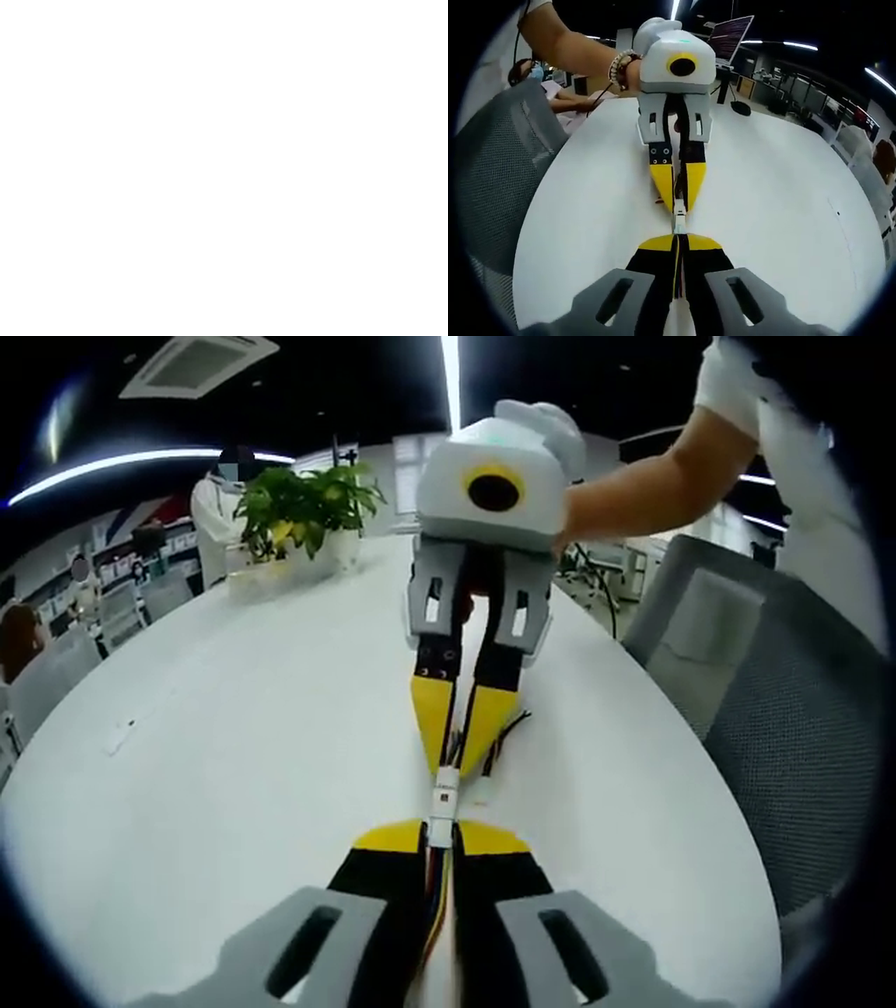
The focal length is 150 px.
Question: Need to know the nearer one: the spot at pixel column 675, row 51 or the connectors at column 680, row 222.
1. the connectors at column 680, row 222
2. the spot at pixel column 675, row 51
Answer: 2

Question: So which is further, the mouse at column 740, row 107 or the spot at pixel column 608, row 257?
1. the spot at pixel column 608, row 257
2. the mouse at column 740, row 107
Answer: 2

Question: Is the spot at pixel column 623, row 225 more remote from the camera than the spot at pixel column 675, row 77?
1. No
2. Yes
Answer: 2

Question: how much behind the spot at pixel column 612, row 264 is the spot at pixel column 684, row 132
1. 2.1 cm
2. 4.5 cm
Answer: 2

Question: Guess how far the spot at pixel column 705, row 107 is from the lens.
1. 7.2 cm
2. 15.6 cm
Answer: 2

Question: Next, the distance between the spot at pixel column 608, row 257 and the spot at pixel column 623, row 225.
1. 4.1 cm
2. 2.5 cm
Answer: 1

